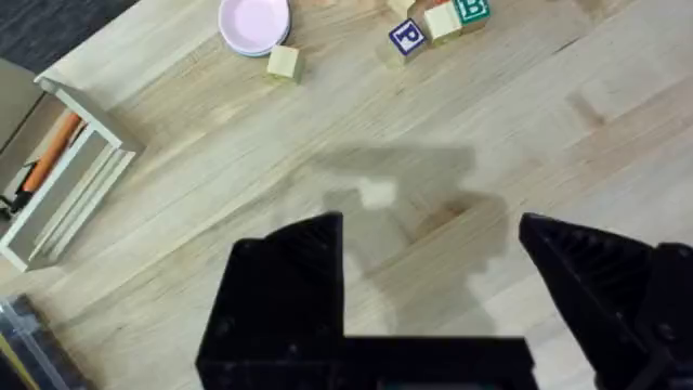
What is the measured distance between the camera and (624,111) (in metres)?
0.404

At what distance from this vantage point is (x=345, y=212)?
0.436 metres

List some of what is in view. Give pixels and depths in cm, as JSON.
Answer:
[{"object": "beige organiser", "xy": [54, 185], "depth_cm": 44.3}]

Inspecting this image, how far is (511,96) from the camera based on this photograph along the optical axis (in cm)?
41.8

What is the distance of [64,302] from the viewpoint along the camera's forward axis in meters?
0.478

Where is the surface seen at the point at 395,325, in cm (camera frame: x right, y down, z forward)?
(5.7, 13.7, 42.9)

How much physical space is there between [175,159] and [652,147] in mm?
515

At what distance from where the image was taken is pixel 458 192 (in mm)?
423

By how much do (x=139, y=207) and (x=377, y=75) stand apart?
318 mm

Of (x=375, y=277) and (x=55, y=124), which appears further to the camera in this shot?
(x=55, y=124)

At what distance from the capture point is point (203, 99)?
46.1cm

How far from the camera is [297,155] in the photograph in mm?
445

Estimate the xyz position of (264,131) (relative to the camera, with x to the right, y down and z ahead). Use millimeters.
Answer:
(-90, -77, 451)

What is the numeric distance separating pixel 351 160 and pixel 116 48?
318 mm

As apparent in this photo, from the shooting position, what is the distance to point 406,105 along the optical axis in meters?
0.431

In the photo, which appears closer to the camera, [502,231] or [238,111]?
[502,231]

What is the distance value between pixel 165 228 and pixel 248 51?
22.5cm

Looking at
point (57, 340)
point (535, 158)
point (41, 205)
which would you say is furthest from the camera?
point (57, 340)
